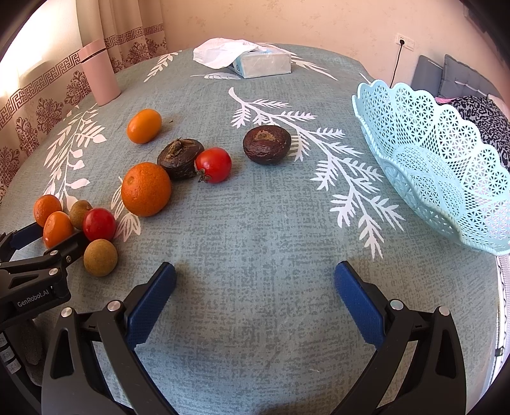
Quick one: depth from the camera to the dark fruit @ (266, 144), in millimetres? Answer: It's about 144mm away.
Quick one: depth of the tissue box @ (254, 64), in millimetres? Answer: It's about 254mm away.
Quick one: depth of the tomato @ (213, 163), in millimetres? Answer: It's about 136mm away.
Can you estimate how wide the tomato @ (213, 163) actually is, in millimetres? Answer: 27mm or so.
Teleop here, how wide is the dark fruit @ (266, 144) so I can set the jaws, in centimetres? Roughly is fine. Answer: roughly 4cm
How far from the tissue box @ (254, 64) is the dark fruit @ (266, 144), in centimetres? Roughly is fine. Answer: Just about 21cm.
